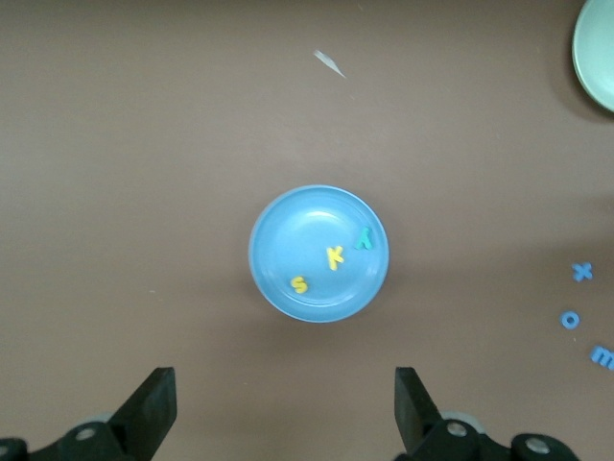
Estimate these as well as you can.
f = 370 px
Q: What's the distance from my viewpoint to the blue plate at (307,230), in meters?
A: 0.545
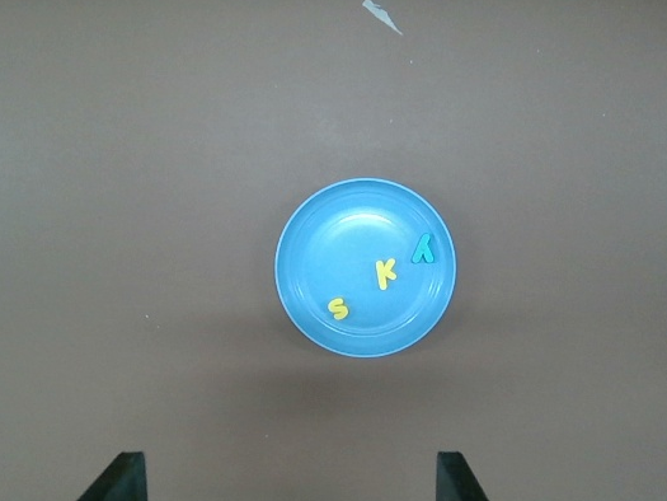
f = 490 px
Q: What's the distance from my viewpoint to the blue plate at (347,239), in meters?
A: 0.555
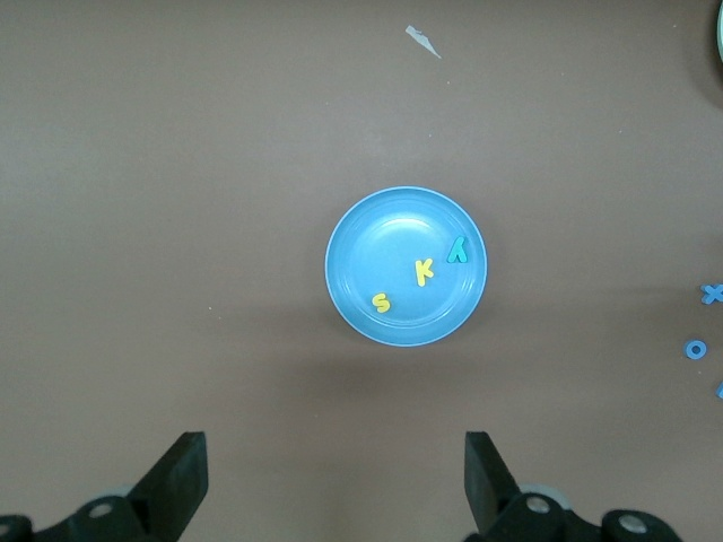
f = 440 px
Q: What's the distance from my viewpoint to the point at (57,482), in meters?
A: 0.617
